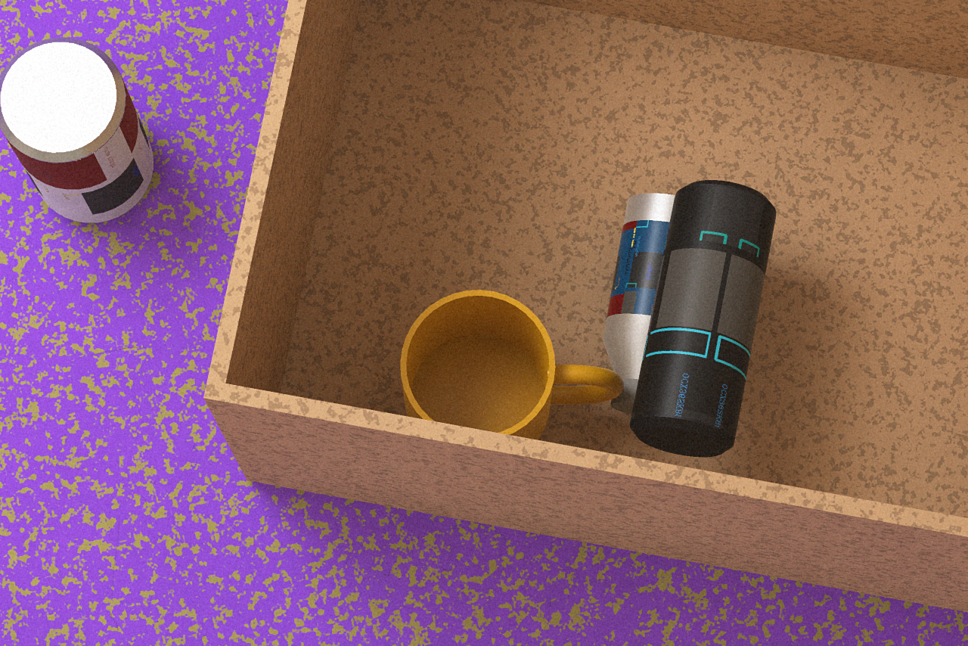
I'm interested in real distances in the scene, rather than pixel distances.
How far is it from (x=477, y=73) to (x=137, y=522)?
1.010 ft

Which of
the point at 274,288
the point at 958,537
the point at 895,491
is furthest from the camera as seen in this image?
the point at 895,491

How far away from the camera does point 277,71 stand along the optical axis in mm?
1163

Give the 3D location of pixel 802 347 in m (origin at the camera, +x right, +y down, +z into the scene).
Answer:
(0.171, 0.013, 1.357)

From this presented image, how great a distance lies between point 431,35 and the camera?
139.7 cm

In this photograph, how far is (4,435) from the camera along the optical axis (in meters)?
1.35

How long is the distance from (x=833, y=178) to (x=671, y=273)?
0.15 m

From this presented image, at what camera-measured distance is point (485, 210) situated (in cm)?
137.4

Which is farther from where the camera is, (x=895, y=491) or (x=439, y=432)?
(x=895, y=491)

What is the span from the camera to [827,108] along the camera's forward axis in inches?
54.64

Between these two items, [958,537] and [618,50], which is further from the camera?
[618,50]

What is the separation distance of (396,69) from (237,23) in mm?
93

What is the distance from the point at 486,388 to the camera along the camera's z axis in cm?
134.7

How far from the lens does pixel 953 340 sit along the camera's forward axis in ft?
4.46

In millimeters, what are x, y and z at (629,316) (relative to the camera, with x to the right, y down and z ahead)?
(76, -3, 1313)

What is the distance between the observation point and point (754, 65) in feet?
4.57

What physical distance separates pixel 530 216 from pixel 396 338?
0.10 metres

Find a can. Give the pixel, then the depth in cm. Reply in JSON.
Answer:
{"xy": [703, 319], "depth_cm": 125.5}
